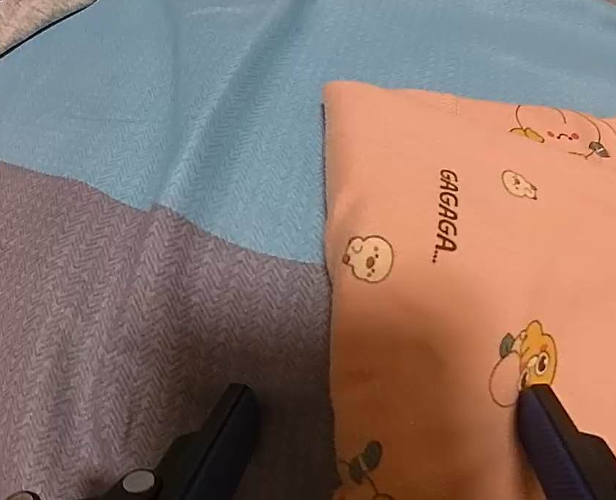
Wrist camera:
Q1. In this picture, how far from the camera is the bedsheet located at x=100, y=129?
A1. About 0.152m

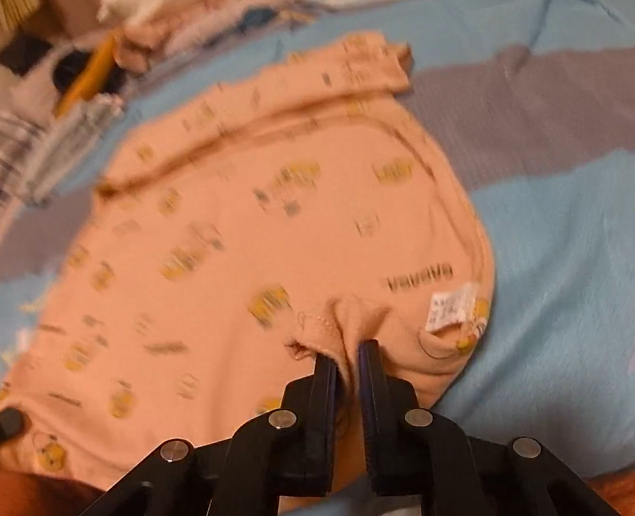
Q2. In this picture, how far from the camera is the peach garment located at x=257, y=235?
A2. About 0.210m

